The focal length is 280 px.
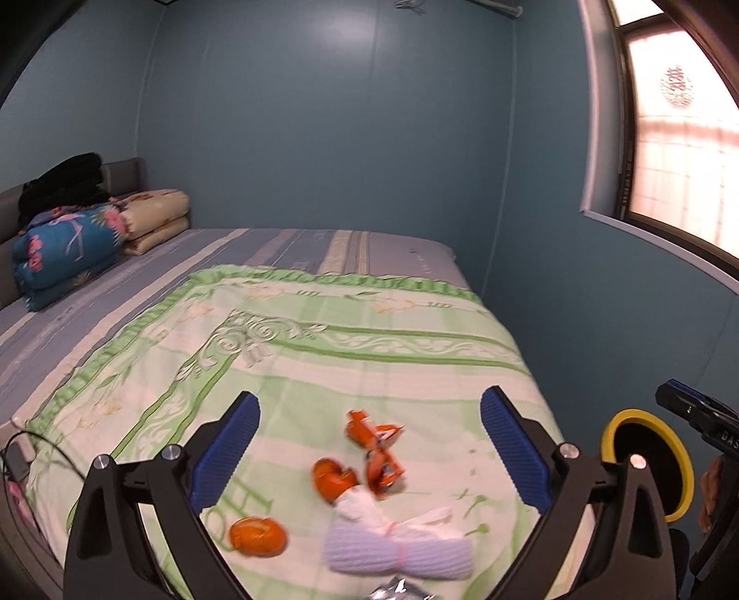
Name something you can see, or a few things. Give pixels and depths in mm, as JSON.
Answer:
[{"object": "grey-blue striped sheet", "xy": [286, 249], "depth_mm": 1287}, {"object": "pale lilac roll", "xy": [397, 554], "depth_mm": 199}]

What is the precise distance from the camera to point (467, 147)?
1.386m

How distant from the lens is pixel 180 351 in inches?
19.89

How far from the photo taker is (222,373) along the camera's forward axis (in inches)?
18.61

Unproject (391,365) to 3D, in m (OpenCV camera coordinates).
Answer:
(0.042, 0.098, 0.530)

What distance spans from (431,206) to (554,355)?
1095 mm

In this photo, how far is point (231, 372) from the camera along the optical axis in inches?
18.89

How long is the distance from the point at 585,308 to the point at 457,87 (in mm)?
1396

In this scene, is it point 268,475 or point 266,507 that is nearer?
point 266,507

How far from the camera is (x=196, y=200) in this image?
1627mm

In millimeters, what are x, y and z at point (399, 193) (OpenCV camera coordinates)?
(179, -710, 1562)

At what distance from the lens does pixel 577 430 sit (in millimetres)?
686

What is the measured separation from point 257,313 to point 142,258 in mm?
1098

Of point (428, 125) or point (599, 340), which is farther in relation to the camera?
point (428, 125)

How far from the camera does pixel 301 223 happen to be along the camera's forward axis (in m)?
1.693

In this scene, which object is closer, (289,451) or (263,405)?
(289,451)

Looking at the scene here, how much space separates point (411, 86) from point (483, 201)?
82.9 cm

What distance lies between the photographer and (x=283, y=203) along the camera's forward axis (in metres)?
1.634
